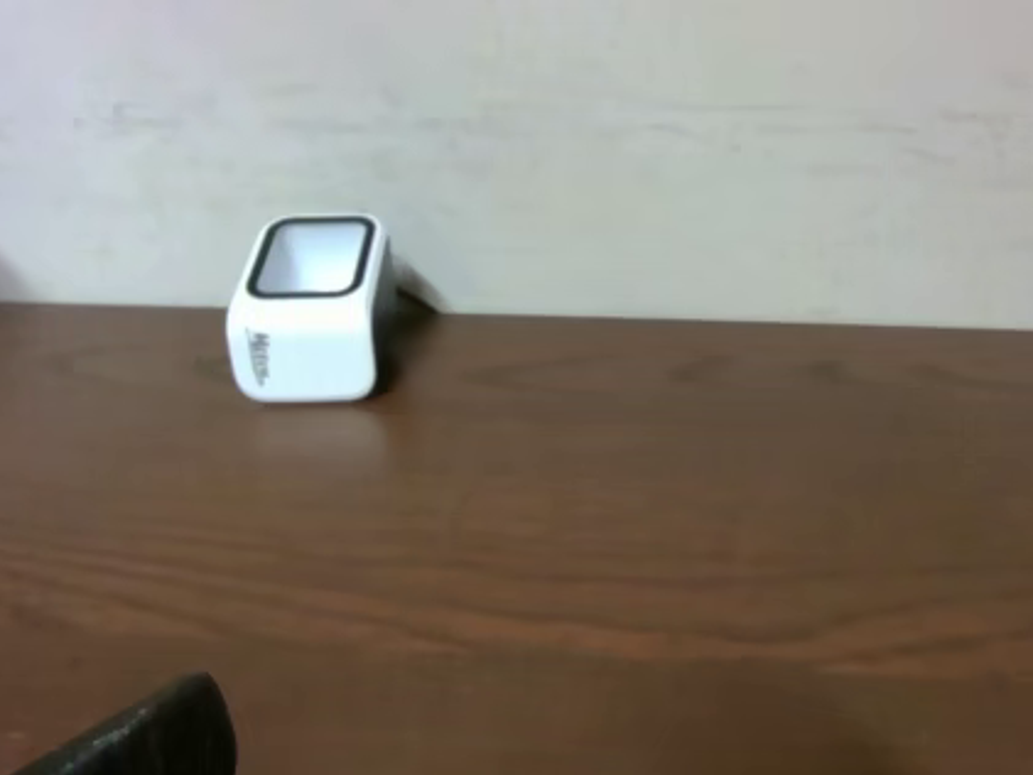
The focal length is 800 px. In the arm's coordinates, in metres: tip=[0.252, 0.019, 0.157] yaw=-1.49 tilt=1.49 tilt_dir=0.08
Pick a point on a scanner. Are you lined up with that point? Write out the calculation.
Scanner: at (312, 310)
Going straight down, the gripper lands: below the image
Offset right in the image ~ -0.178 m
Offset up in the image ~ 0.370 m
Image right, in the arm's axes = (cos(yaw), sin(yaw)) = (cos(-1.49), sin(-1.49)) = (0.081, -0.997)
Image up, in the arm's axes = (-sin(yaw), cos(yaw)) = (0.997, 0.081)
Move = offset right * image right + offset up * image up = -0.178 * (0.081, -0.997) + 0.370 * (0.997, 0.081) = (0.354, 0.207) m
Target = tip + move = (0.252, 0.019) + (0.354, 0.207) = (0.606, 0.226) m
Length of the move = sqrt(0.354**2 + 0.207**2) = 0.410 m
Lined up (within 0.02 m)? 0.410 >= 0.02, so no
